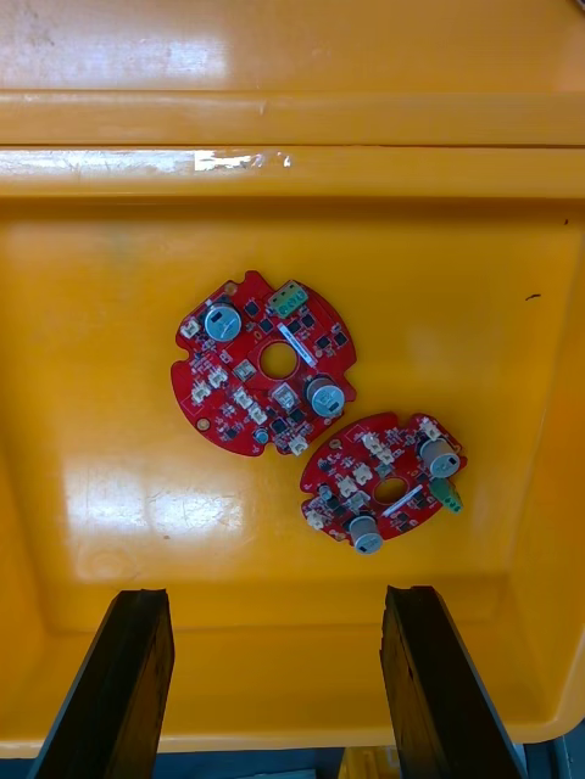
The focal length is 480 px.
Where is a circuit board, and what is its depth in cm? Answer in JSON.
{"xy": [222, 385], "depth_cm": 23.7}
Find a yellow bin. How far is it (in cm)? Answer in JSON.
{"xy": [444, 190], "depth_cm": 15.9}
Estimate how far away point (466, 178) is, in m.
0.158
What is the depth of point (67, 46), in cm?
19.4
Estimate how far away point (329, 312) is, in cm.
23.7
